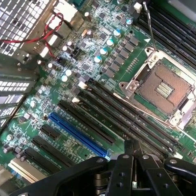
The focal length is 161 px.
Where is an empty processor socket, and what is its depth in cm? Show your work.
Position in the image: (165, 88)
Opposite edges: (147, 76), (182, 103)
Span in the image = sqrt((182 - 147)^2 + (103 - 76)^2) = 44 px
True span ≈ 5.7 cm
Distance = focal length * true span / span in the image = 161 * 5.7 / 44 = 20.9 cm
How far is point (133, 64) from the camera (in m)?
0.21
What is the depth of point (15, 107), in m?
0.21
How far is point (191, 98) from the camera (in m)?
0.21
